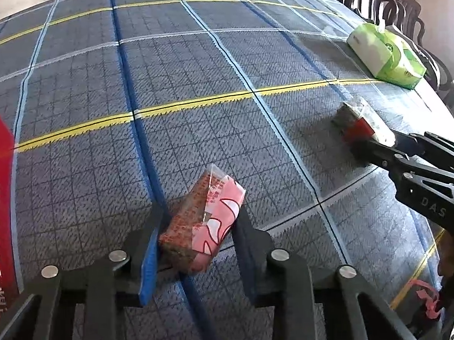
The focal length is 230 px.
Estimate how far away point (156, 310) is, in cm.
10.0
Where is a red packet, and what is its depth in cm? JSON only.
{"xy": [195, 233], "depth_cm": 9.4}
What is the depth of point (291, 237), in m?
0.131
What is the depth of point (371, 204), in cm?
14.9
